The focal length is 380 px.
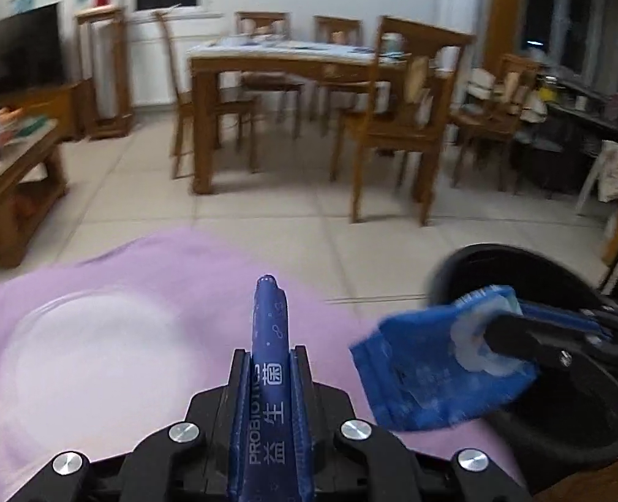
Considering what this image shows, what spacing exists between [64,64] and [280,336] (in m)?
3.411

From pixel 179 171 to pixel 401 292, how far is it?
1515 mm

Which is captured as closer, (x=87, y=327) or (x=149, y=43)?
(x=87, y=327)

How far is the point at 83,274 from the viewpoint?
29.8cm

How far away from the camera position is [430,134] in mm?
1803

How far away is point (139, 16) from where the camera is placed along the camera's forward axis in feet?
8.583

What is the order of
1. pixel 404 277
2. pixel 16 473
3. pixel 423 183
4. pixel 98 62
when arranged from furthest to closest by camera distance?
pixel 98 62 > pixel 423 183 > pixel 404 277 > pixel 16 473

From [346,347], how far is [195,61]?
1.671 meters

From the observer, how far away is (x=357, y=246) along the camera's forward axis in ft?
5.721

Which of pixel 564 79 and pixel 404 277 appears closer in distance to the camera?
pixel 404 277

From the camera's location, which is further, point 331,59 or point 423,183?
point 423,183

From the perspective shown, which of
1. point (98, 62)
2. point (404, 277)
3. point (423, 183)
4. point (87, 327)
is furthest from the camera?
point (98, 62)

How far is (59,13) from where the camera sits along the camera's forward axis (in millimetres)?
2099

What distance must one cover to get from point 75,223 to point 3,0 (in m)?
2.786

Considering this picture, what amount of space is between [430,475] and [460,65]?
1814 millimetres

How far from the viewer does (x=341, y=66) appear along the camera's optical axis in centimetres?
166.8

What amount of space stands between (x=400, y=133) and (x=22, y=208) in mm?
1913

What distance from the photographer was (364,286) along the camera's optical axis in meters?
1.519

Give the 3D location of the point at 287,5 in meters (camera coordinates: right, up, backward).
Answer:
(-0.133, 2.188, -2.853)

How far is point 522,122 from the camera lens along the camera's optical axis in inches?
94.30

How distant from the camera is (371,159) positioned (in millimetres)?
2679

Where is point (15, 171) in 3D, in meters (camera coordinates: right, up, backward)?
(-1.284, 0.378, -1.281)

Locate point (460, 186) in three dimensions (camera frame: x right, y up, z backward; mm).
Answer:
(1083, 466, -2523)
